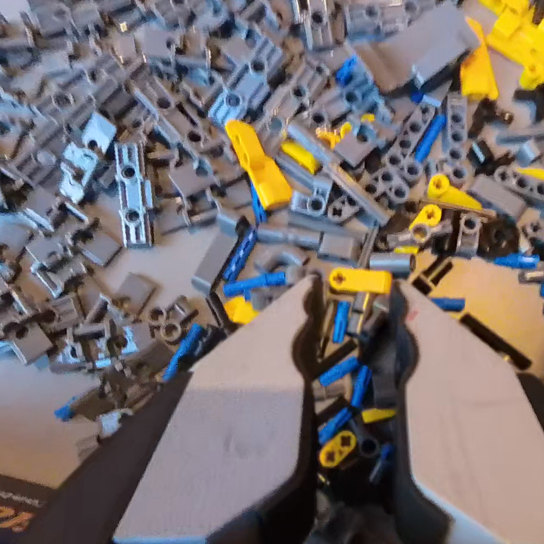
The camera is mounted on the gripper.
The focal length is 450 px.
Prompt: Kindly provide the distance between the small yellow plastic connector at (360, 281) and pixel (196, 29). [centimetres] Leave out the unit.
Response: 12.0

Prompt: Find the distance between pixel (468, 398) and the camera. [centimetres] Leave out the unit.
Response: 7.9

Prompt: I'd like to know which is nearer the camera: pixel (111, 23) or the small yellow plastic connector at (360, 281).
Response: small yellow plastic connector at (360, 281)

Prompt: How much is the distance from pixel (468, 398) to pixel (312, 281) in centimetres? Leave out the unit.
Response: 5.8

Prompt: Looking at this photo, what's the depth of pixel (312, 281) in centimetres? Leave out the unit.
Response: 12.8

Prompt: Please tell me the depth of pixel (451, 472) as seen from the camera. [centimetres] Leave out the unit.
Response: 6.5

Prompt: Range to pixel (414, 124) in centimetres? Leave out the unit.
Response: 18.1

